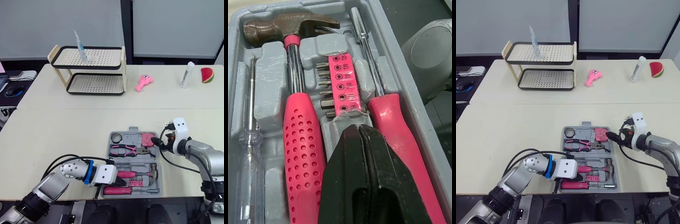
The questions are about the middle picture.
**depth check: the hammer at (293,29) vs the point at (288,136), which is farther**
The hammer at (293,29) is the more distant one.

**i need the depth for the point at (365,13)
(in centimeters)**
Depth: 15 cm.

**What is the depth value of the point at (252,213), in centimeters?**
The camera is 9 cm from the point at (252,213).

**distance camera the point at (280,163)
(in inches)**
Approximately 4 in.

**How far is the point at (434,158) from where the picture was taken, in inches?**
4 in from the camera.

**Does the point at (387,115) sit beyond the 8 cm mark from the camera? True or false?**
true

